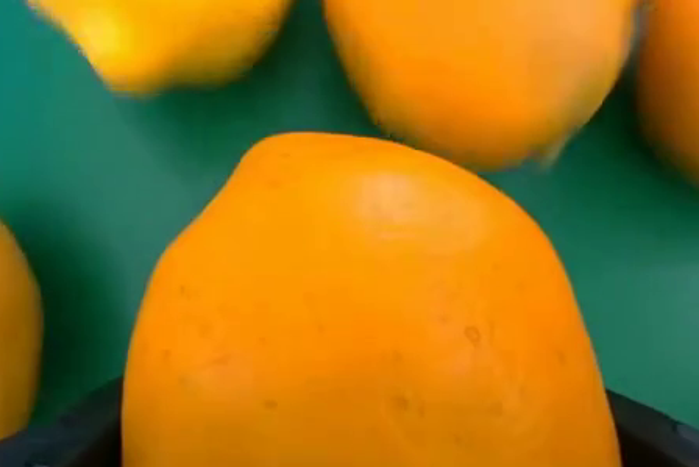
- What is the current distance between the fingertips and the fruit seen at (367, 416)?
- approx 5.4 cm
